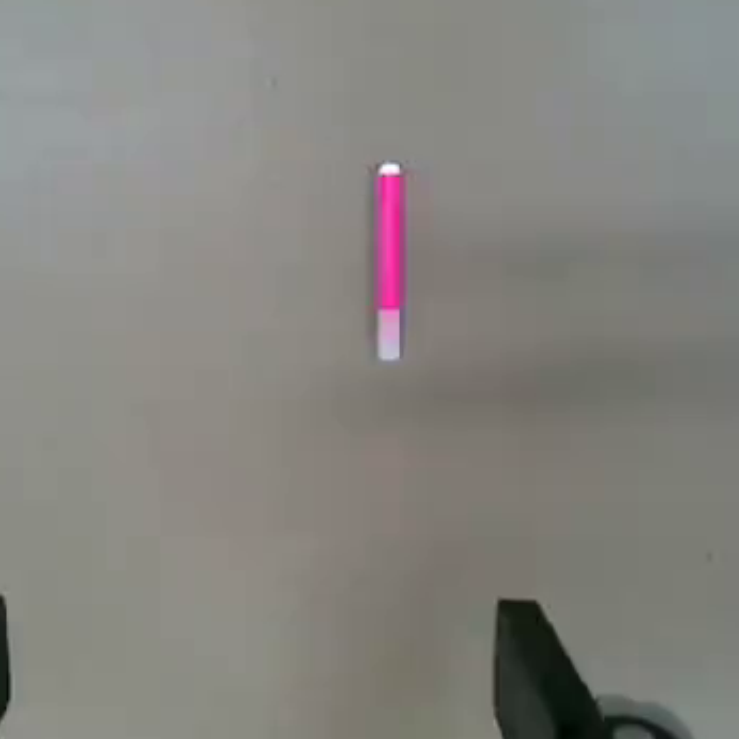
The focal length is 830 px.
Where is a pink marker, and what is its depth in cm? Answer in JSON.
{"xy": [389, 176], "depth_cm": 55.1}
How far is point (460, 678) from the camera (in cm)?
64.0
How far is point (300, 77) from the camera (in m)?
0.546
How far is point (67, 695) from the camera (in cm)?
64.4
